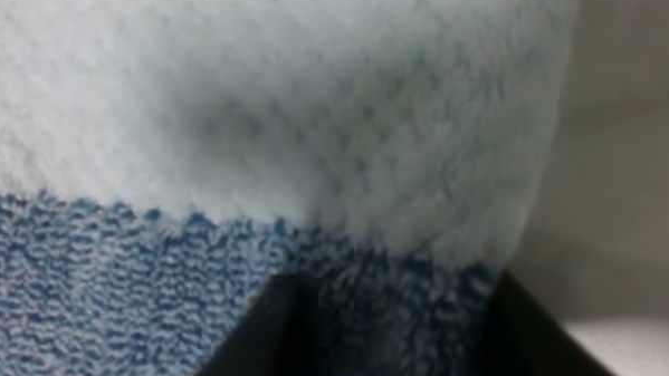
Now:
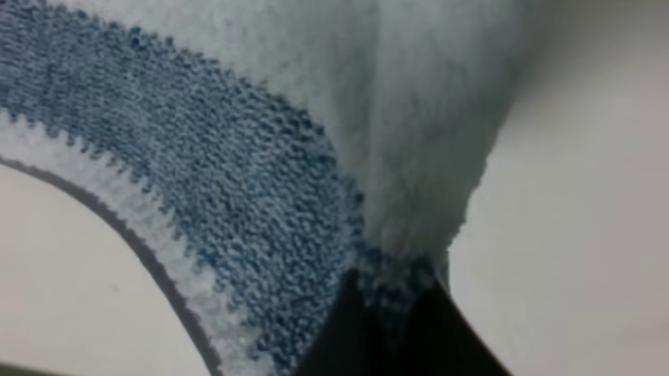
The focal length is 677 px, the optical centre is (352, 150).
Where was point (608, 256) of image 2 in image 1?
out of view
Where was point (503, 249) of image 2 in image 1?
out of view
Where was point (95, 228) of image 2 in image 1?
out of view
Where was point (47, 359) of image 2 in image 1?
out of view
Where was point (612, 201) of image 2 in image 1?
out of view
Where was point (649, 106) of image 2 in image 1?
out of view
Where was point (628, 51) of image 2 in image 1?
out of view
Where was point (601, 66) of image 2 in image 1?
out of view
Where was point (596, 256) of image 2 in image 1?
out of view
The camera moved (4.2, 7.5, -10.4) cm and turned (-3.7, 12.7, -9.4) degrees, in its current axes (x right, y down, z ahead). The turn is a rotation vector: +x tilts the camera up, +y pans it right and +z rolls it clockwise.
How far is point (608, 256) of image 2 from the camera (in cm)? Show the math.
Same point in image 1: out of view, so can't triangulate
Depth ≈ 23.7 cm
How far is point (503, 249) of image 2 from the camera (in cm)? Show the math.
Same point in image 1: out of view, so can't triangulate
Depth ≈ 24.3 cm
